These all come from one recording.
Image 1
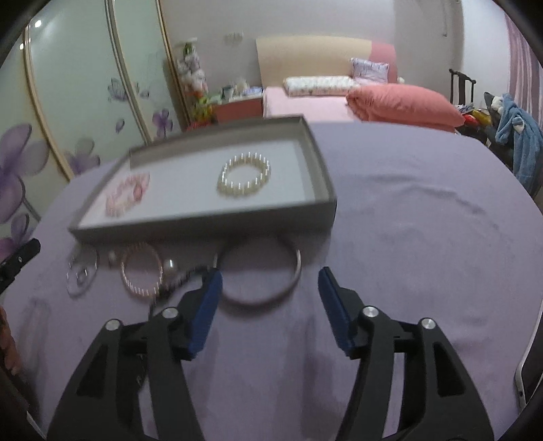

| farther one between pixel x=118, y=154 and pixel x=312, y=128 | pixel x=118, y=154 |
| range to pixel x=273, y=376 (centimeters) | 9.9 |
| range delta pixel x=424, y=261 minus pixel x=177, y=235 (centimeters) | -3.8 |
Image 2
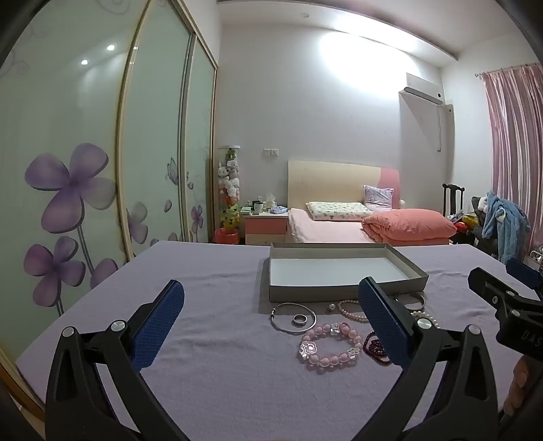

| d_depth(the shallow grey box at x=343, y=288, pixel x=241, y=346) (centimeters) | 8.8 |
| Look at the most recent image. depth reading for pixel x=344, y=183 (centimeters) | 228.3 |
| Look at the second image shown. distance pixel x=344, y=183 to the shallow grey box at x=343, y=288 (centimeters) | 216.1 |
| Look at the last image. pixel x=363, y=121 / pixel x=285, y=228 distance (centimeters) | 163.0 |
